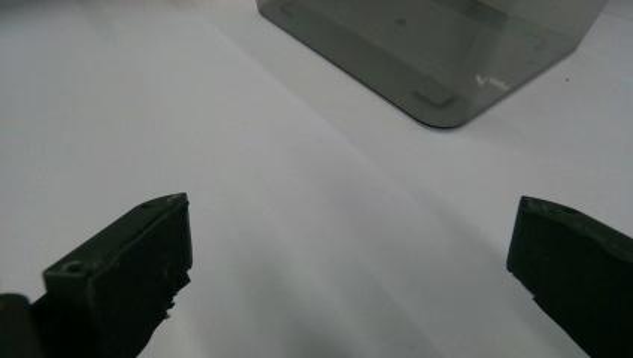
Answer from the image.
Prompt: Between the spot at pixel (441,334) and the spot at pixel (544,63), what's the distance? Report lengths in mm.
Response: approximately 196 mm

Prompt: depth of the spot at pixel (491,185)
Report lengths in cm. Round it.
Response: approximately 17 cm

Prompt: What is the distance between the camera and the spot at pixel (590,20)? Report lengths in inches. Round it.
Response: approximately 9 in

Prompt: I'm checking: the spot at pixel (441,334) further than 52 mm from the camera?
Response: yes

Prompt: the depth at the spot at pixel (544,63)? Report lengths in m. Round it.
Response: approximately 0.22 m

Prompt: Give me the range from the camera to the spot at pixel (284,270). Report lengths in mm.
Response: approximately 145 mm

